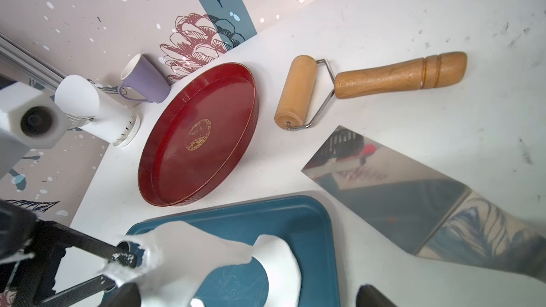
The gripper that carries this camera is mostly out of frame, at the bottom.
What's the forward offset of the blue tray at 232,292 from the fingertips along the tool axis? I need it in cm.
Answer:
9.1 cm
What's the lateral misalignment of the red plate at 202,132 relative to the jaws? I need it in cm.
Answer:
11.3 cm to the left
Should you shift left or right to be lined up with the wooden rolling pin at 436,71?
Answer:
Right
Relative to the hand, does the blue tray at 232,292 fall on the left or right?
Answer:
Left
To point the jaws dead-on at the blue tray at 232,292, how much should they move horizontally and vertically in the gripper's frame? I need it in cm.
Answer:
2.9 cm to the left, then 12.3 cm down
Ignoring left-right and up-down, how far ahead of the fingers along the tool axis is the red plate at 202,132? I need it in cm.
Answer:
34.1 cm
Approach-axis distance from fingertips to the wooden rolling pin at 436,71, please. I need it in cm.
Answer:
15.5 cm
